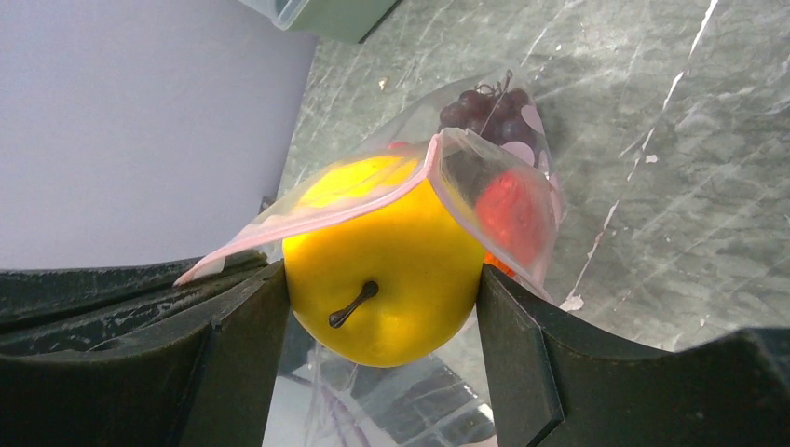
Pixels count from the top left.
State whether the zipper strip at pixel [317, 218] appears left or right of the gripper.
Left.

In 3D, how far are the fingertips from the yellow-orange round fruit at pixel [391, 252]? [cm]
~2.2 centimetres.

